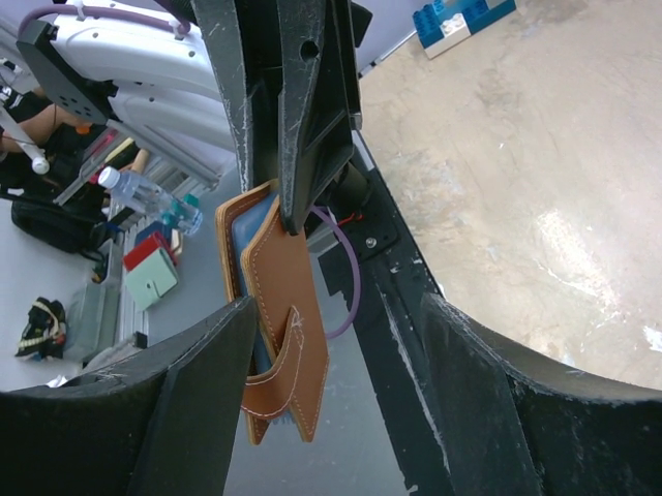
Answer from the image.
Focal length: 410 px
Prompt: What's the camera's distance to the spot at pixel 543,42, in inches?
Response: 19.6

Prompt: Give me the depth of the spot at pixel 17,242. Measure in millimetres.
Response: 2429

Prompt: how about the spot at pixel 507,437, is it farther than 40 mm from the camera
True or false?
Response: True

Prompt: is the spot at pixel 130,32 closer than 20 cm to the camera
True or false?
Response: False

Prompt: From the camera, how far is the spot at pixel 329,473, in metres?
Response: 0.431

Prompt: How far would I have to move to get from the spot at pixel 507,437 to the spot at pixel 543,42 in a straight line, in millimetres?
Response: 563

